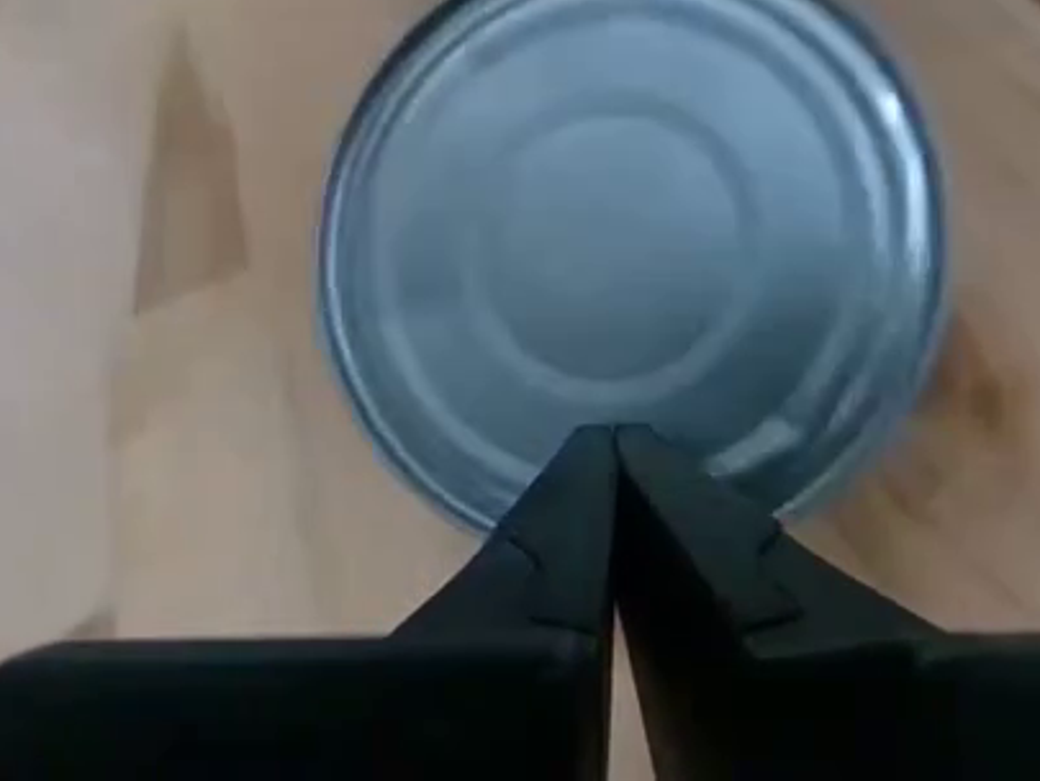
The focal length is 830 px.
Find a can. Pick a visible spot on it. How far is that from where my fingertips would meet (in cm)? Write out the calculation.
Where the fingertips would meet: pixel (623, 463), depth ≈ 10.9 cm
Can: pixel (632, 219), depth ≈ 11.6 cm
Ahead = object depth − fingertip depth = 11.6 − 10.9 = 0.7 cm
Right of the fingertips ≈ 0.2 cm
Down from the fingertips ≈ -3.3 cm
Total distance = √(ahead² + right² + down²) = √(0.7² + 0.2² + (-3.3)²) = 3.4 cm
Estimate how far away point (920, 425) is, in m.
0.126
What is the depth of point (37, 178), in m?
0.217
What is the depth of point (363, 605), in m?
0.133
